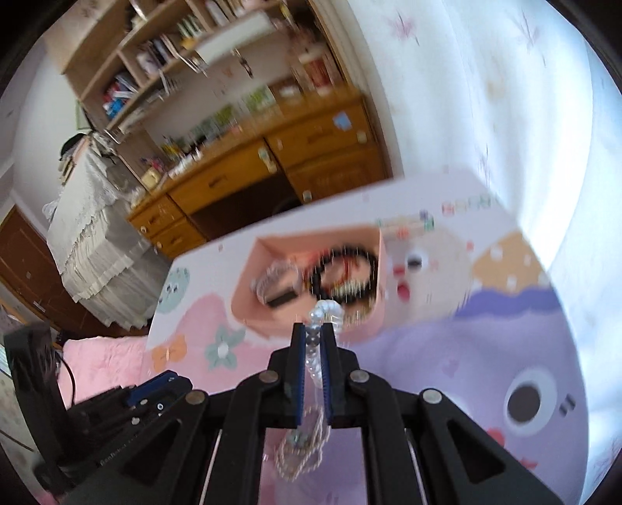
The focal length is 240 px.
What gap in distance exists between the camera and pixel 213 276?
1.339 feet

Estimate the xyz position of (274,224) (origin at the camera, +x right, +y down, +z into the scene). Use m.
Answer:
(-0.069, -0.079, 0.423)

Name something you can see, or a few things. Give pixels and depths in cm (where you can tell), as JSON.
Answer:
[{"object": "box", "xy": [249, 280], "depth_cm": 31.1}, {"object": "pearls", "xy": [316, 350]}]

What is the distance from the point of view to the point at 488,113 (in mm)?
177

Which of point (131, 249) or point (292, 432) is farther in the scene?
point (131, 249)

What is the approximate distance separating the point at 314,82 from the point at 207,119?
70.0 cm

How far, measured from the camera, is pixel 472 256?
0.775 feet

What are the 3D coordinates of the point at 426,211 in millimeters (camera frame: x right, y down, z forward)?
(161, -79, 303)

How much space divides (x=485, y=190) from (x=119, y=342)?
46.53 inches

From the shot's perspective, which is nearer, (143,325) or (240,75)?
(240,75)

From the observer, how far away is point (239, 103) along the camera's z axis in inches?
39.20

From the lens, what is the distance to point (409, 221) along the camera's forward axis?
30.5cm

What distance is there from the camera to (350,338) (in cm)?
22.8

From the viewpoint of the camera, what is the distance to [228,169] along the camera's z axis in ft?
2.537

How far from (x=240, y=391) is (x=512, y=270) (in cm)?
28.9

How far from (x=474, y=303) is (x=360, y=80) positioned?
0.719m

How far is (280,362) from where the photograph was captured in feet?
0.316

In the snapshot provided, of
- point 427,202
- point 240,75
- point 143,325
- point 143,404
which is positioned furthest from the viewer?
point 143,325
